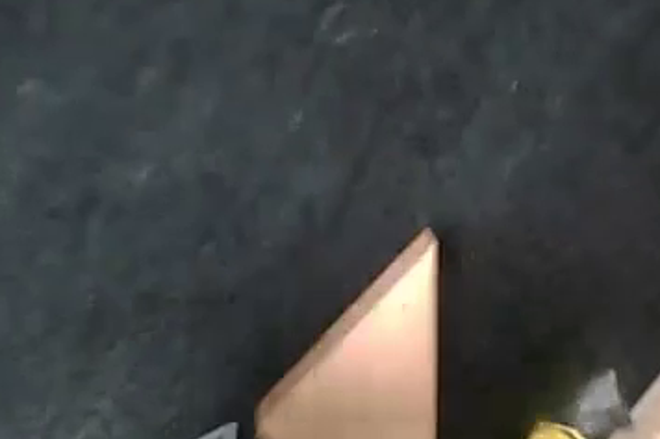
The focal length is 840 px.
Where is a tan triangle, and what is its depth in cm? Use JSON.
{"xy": [347, 415], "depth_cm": 12.0}
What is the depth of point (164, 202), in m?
0.11
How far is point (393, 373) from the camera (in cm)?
11.7
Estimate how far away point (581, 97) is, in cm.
10.5
